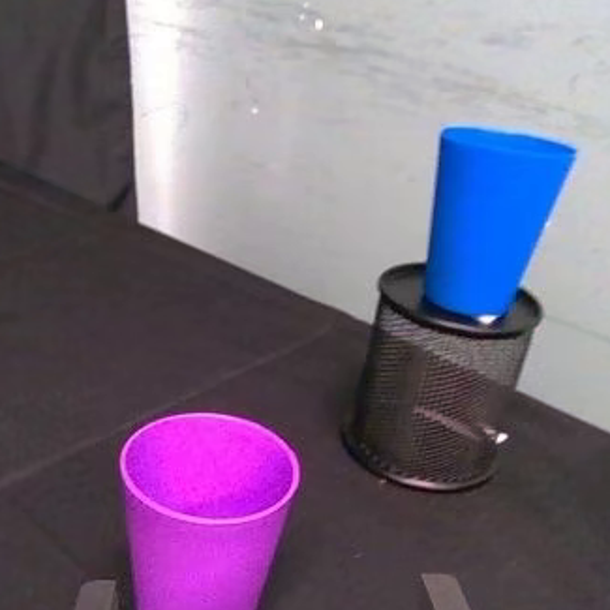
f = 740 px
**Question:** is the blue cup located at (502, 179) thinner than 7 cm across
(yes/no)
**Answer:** yes

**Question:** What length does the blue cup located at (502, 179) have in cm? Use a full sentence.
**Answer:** The overall length of the blue cup located at (502, 179) works out to 9.4 cm.

